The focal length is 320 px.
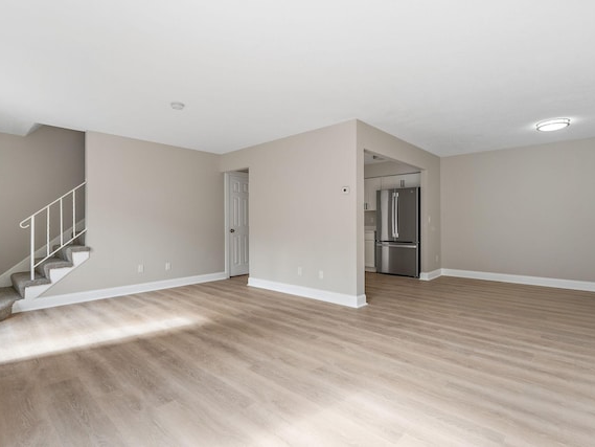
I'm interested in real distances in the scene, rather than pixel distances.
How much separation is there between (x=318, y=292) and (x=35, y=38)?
160 inches

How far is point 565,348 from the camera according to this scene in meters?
2.84

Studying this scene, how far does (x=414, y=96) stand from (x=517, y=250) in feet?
13.5

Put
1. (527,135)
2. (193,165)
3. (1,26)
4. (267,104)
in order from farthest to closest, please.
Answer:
(193,165)
(527,135)
(267,104)
(1,26)

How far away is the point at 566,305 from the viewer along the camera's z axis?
4.28 metres

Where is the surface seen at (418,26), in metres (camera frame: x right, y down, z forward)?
(0.88, -1.43, 2.30)

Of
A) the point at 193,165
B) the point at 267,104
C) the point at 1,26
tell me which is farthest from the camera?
the point at 193,165

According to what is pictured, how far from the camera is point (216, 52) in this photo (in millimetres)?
2686

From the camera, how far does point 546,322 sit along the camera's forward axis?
11.7 feet

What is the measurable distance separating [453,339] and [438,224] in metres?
4.15

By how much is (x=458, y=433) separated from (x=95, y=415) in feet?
6.86

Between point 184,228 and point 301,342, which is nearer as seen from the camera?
point 301,342

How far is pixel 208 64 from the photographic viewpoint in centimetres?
288

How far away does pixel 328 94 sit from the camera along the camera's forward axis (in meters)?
3.52

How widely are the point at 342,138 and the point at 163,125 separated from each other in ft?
8.41

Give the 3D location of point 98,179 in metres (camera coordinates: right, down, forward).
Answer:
(-3.04, -0.68, 5.01)

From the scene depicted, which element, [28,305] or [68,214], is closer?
[28,305]

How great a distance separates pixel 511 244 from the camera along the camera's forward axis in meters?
5.93

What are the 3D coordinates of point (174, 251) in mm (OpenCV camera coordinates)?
(-2225, 509, 5864)

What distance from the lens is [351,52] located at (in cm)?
267

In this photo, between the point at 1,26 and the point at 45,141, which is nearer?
the point at 1,26

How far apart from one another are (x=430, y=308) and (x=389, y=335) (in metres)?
1.31

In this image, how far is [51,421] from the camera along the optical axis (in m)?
1.91
